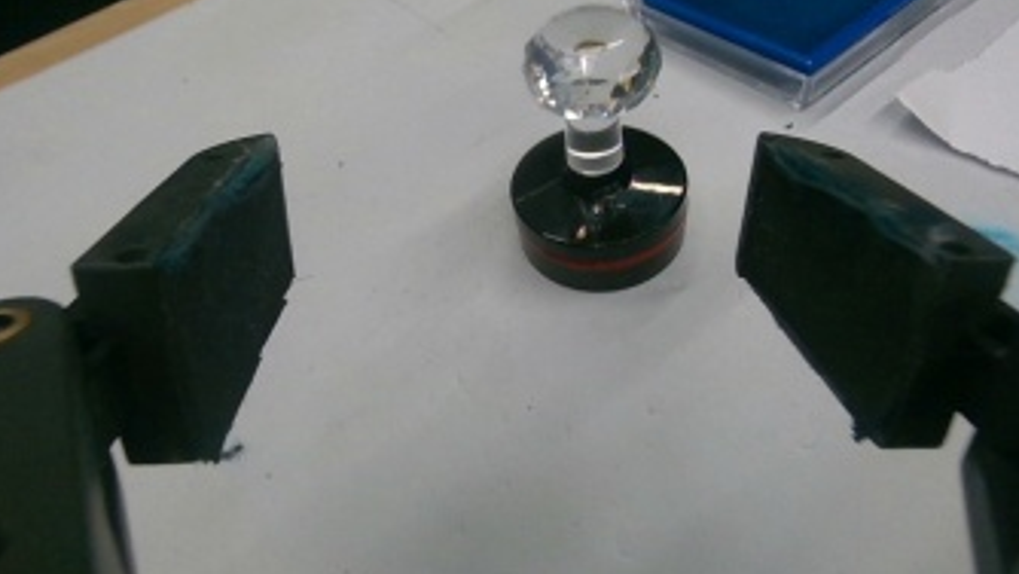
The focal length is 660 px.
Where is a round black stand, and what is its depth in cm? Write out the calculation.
Location: (602, 224)
Edge pixels: (517, 209), (684, 209)
Size in the image = 684 - 517 = 167 px
Real size ≈ 4.8 cm
Distance = focal length * real size / size in the image = 660 * 4.8 / 167 = 19.0 cm
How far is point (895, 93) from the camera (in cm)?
23.2
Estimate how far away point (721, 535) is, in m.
0.148
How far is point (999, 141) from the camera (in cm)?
20.7
